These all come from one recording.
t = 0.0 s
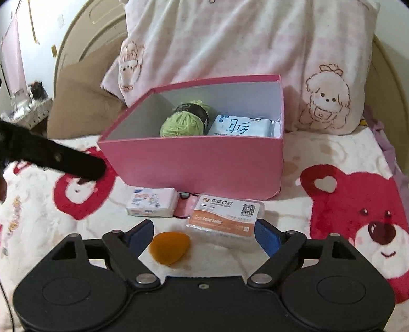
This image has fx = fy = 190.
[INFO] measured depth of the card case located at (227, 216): 22.1 centimetres
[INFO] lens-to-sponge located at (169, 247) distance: 20.7 centimetres
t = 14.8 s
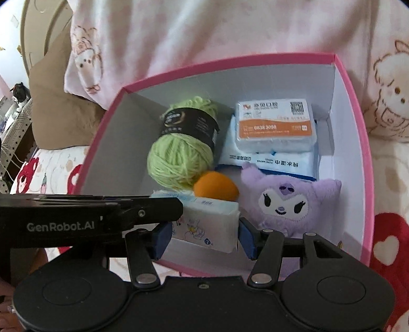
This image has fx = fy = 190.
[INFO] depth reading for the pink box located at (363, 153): 9.5 centimetres
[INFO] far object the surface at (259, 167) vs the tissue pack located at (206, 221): The surface at (259, 167)
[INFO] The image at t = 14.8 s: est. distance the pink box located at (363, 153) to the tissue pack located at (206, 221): 11.4 centimetres
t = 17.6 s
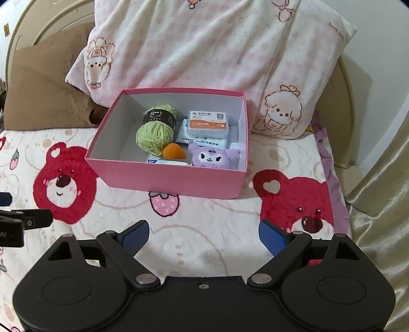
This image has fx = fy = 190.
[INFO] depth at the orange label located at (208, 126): 40.6 centimetres
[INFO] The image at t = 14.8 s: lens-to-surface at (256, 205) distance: 18.0 centimetres
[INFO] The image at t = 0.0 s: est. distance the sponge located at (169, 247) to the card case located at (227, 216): 7.6 centimetres
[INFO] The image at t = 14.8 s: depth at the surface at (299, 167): 19.5 centimetres
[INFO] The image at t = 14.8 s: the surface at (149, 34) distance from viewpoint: 21.1 centimetres
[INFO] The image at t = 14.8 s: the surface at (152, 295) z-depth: 4.7 centimetres
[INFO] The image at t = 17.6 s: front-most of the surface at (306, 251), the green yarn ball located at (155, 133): The surface at (306, 251)
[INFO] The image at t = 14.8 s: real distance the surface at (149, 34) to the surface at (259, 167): 22.3 centimetres
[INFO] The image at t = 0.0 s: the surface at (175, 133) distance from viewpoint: 33.0 centimetres
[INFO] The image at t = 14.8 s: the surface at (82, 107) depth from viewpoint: 34.8 centimetres
